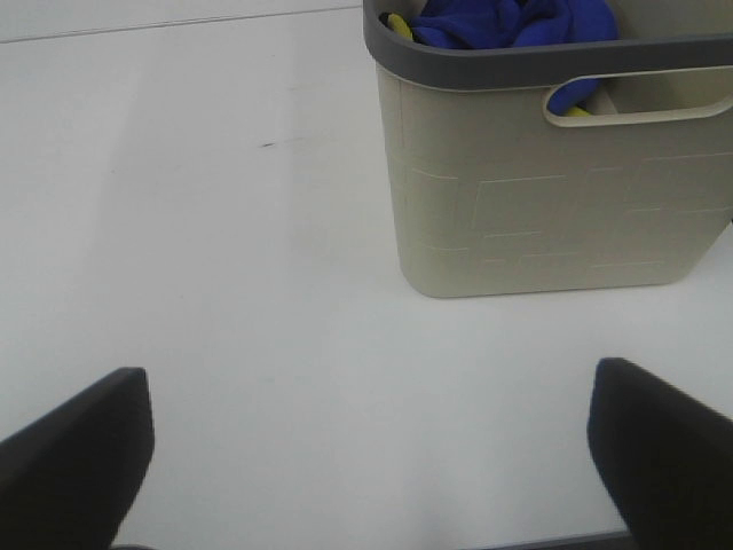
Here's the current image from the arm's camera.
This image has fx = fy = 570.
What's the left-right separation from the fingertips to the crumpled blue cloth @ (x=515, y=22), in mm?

Right 131 millimeters

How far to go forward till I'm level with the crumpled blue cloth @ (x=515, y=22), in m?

0.41 meters

